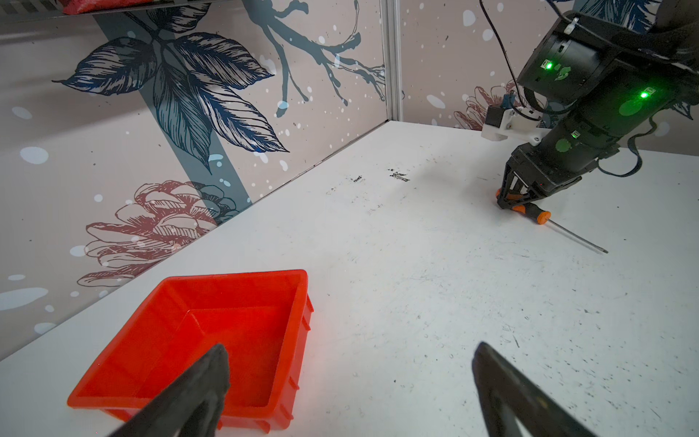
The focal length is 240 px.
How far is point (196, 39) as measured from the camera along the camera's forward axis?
43.3 cm

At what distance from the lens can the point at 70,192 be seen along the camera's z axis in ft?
1.213

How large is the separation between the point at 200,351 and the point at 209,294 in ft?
0.200

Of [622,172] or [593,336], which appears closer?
[593,336]

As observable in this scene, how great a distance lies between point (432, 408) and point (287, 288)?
184mm

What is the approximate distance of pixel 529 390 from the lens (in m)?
0.068

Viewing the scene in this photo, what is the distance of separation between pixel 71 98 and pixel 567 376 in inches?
26.37

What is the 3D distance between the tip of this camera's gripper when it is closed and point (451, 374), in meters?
0.197

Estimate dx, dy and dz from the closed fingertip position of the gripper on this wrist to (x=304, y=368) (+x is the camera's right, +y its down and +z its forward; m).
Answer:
(-0.045, 0.104, 0.167)

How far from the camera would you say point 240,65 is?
0.494 meters

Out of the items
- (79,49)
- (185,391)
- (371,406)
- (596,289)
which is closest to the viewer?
(185,391)

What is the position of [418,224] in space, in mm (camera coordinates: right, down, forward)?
(117, 17, 407)

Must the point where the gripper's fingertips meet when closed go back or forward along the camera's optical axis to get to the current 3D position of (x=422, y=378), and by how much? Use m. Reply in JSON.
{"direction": "forward", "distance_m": 0.143}

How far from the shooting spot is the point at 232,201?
549mm

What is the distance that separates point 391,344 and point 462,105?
2.222 feet

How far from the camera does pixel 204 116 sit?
0.473m

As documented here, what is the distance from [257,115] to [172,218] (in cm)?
26.3

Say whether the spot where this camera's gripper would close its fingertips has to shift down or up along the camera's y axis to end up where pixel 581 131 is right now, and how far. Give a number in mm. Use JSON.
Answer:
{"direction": "up", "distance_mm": 137}

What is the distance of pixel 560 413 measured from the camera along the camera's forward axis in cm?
6.1

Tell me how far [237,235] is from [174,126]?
0.214 m

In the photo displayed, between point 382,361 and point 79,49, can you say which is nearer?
point 382,361

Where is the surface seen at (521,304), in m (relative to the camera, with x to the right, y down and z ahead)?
(0.195, 0.096, 0.276)

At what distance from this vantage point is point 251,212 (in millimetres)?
516

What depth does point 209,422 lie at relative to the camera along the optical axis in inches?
3.26

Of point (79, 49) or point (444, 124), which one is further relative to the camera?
point (444, 124)

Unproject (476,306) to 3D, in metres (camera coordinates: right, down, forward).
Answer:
(0.148, 0.101, 0.283)

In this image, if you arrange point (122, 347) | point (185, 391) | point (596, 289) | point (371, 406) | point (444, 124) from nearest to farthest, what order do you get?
point (185, 391) < point (371, 406) < point (122, 347) < point (596, 289) < point (444, 124)
